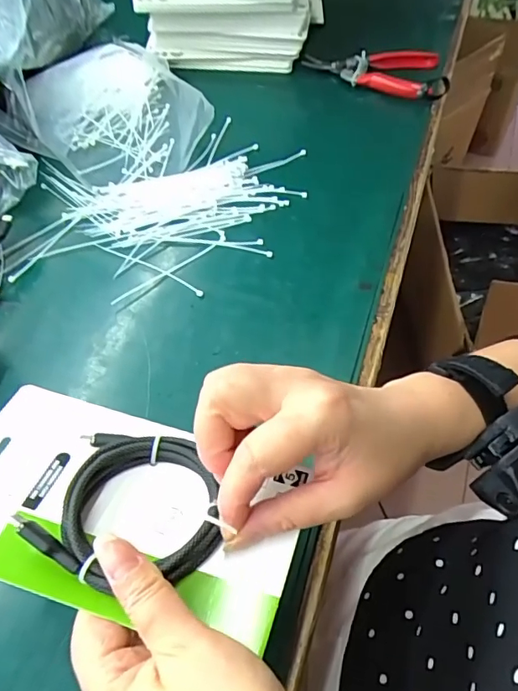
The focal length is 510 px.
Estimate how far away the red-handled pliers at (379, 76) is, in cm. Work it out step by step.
Opposite edges: (299, 61), (437, 66)
Real span across the line of sight ≈ 16.8 cm
Apparent span = √((437 - 299)² + (66 - 61)²) = 138 px
Depth = focal length × real span / apparent span = 510 × 16.8 / 138 = 62.1 cm
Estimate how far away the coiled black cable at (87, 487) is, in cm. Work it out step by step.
Opposite edges: (13, 517), (218, 516)
Real span across the line of sight ≈ 9.9 cm
Apparent span = √((218 - 13)² + (517 - 516)²) = 205 px
Depth = focal length × real span / apparent span = 510 × 9.9 / 205 = 24.6 cm
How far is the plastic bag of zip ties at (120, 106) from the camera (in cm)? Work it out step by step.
Opposite edges: (33, 114), (214, 114)
Real span across the line of sight ≈ 18.9 cm
Apparent span = 214 - 33 = 181 px
Depth = focal length × real span / apparent span = 510 × 18.9 / 181 = 53.3 cm
